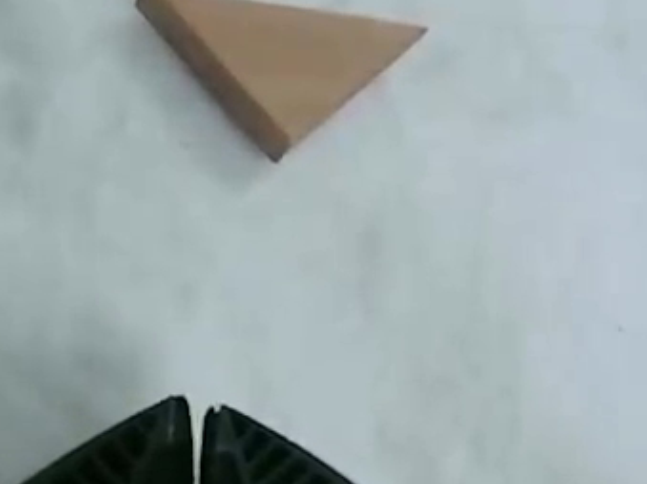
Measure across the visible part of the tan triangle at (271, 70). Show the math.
Physical span ≈ 2.6 cm
Endpoints: (260, 149), (282, 3)
Span in pixels = √((282 - 260)² + (149 - 3)²) = 148 px
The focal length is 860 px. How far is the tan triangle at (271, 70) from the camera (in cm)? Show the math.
Distance from the camera = focal length · physical span / span in pixels = 860 · 2.6 / 148 = 15.1 cm
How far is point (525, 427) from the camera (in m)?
0.16
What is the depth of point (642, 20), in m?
0.18
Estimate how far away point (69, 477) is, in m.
0.11
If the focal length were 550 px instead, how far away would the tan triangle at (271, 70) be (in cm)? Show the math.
Distance from the camera = focal length · physical span / span in pixels = 550 · 2.6 / 148 = 9.7 cm
